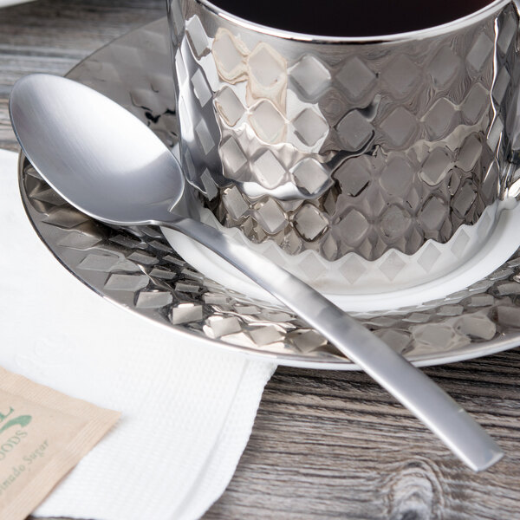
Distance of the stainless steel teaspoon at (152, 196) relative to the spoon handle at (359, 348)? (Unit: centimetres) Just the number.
8.2
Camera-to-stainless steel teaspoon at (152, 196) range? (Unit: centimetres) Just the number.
30.6
